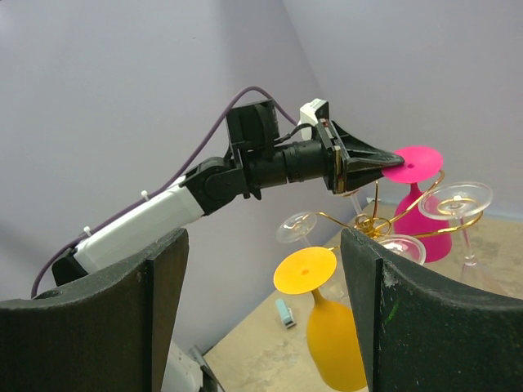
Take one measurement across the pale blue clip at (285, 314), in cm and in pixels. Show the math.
Physical size ≈ 6.9 cm
Opposite edges: (280, 299), (290, 327)
Size in pixels = sqrt((290 - 280)^2 + (327 - 299)^2) = 30 px
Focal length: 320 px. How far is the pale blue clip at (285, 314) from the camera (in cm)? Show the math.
Depth = focal length * physical size / size in pixels = 320 * 6.9 / 30 = 73.6 cm
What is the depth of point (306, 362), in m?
0.670
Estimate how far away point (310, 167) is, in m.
0.438
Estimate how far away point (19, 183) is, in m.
0.686
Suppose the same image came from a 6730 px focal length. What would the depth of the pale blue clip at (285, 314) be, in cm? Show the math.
Depth = focal length * physical size / size in pixels = 6730 * 6.9 / 30 = 1547.9 cm
